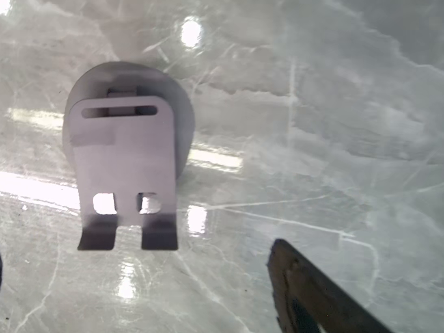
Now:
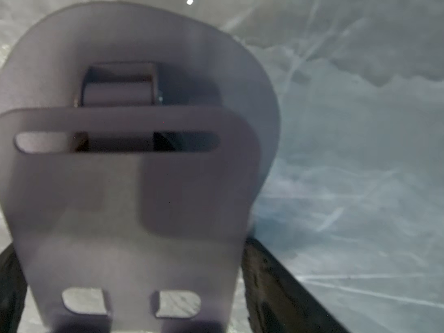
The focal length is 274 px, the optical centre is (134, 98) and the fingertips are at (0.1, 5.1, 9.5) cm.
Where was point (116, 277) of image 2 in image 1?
[120, 184]
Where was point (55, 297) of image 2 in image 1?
[89, 201]
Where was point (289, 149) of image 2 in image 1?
[200, 126]
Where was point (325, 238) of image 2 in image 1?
[228, 178]
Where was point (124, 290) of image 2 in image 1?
[123, 192]
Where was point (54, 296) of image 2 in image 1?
[89, 200]
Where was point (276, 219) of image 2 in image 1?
[202, 166]
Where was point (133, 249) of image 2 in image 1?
[127, 166]
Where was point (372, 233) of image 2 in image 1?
[251, 174]
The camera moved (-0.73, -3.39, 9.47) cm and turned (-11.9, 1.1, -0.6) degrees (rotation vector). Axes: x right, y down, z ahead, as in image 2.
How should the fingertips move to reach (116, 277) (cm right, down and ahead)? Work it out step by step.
In image 1: (120, 184)
Lens distortion: small
With the camera's turn undone = (120, 184) rotated by (11.9, -1.1, 0.6) degrees = (115, 124)
Disparity in y = 124 − 277 = -153 px
Pixels from centre = 124 − 98 = 26 px
Depth = (focal length × move down − pixels from centre × move ahead) ÷ disparity = (274 × (-3.39) − 26 × 9.47) ÷ (-153) = (-928.86 − 246.22) ÷ (-153) = -1175.08 ÷ (-153) = 7.7 cm
Right of the camera ≈ -0.5 cm
Down from the camera ≈ 4.7 cm
Offset = (right, down, depth) − fingertips = (-0.5, 4.7, 7.7) − (0.1, 5.1, 9.5) = (-0.6, -0.4, -1.8) cm
Between the fingers? maybe
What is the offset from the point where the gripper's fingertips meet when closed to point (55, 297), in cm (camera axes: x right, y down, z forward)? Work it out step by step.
In image 1: (89, 201)
Lens distortion: small
With the camera's turn undone = (89, 201) rotated by (11.9, -1.1, 0.6) degrees = (85, 140)
Disparity in y = 140 − 297 = -157 px
Pixels from centre = 140 − 98 = 42 px
Depth = (focal length × move down − pixels from centre × move ahead) ÷ disparity = (274 × (-3.39) − 42 × 9.47) ÷ (-157) = (-928.86 − 397.74) ÷ (-157) = -1326.6 ÷ (-157) = 8.4 cm
Right of the camera ≈ -2.4 cm
Down from the camera ≈ 5.8 cm
Offset = (right, down, depth) − fingertips = (-2.4, 5.8, 8.4) − (0.1, 5.1, 9.5) = (-2.5, 0.7, -1.1) cm
Between the fingers? maybe
